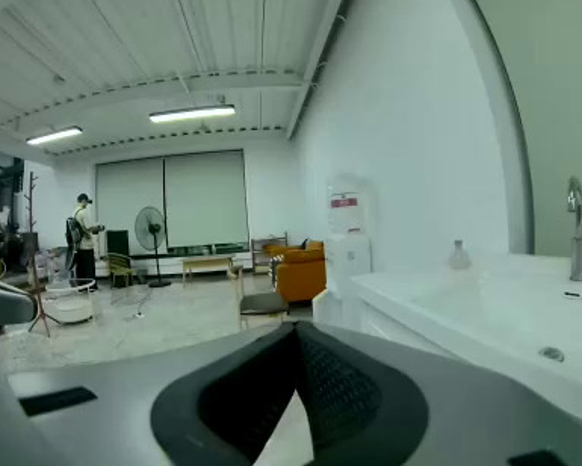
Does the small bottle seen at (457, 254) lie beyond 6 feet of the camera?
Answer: No
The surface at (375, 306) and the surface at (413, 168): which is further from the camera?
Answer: The surface at (413, 168)
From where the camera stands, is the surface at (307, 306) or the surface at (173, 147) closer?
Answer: The surface at (307, 306)
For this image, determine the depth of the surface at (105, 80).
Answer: 6.9 feet
